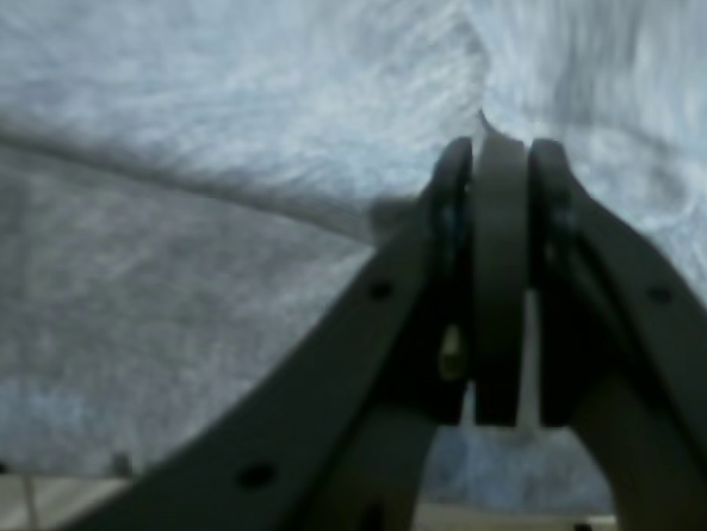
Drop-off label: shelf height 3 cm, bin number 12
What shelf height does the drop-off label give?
The label gives a shelf height of 3 cm.

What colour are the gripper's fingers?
Dark grey or black

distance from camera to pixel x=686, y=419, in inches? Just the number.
2.2

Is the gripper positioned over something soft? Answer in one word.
Yes

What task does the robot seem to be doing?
Handling or folding cloth

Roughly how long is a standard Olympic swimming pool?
An Olympic swimming pool is 50 metres long.

